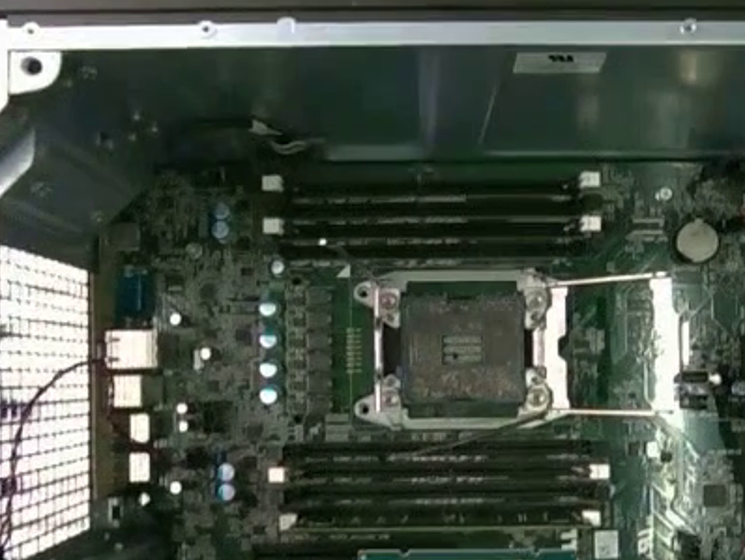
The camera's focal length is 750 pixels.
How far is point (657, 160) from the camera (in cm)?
36.2
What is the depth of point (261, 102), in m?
0.28
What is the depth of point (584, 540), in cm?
35.8
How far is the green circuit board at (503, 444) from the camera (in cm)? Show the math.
Actual size: about 27.0 cm
Endpoints: (157, 446), (719, 443)
Size in pixels = sqrt((719 - 157)^2 + (446 - 443)^2) = 562 px
Distance from the camera = focal length * actual size / size in pixels = 750 * 27.0 / 562 = 36.0 cm
